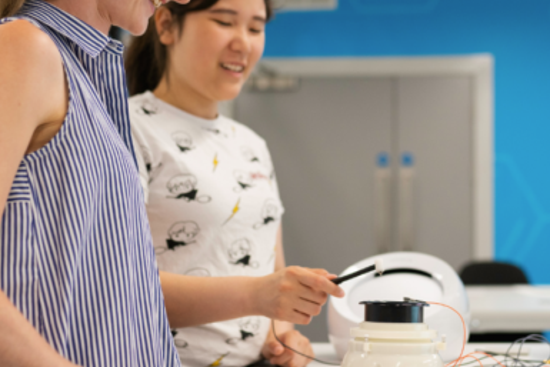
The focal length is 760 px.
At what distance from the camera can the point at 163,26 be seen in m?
1.57

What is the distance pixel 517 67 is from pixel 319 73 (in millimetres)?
1237

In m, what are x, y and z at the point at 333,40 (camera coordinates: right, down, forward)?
(0.37, -0.90, 4.76)

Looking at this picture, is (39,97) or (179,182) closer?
(39,97)

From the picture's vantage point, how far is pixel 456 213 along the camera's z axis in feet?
14.6

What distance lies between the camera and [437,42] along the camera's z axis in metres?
4.63

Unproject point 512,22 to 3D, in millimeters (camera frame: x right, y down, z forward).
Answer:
(1476, -1010, 4557)

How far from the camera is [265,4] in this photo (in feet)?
5.23

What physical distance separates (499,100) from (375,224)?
43.1 inches

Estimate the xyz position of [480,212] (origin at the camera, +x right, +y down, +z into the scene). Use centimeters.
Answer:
(124, 17, 445)

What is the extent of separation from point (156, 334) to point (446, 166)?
12.2 feet

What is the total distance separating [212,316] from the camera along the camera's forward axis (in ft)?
3.95

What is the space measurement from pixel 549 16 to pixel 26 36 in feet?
14.0

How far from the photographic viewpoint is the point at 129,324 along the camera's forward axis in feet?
3.00

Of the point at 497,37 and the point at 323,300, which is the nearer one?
the point at 323,300

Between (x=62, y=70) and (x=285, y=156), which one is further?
(x=285, y=156)

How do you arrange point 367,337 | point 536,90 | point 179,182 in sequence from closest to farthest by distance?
point 367,337
point 179,182
point 536,90

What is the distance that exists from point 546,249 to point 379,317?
3.75m

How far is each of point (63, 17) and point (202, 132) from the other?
1.99 feet

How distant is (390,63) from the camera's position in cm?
462

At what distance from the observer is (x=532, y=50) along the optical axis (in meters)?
4.52

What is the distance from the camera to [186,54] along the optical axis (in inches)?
60.0

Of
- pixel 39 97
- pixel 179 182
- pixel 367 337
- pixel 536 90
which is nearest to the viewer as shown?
pixel 39 97
